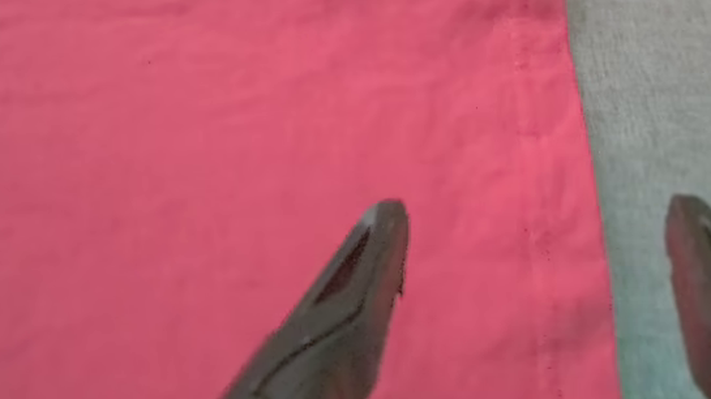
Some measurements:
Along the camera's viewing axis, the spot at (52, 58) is 19.0 centimeters out.
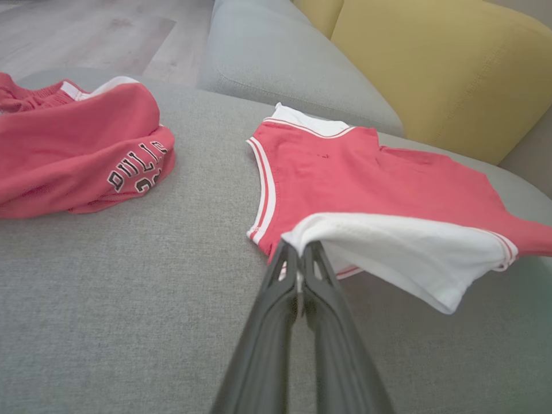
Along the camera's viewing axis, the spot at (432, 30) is 78.8 centimeters out.
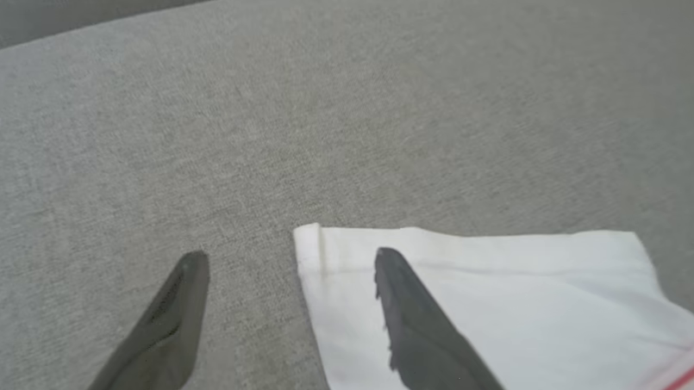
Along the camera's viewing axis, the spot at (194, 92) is 16.4 centimeters out.
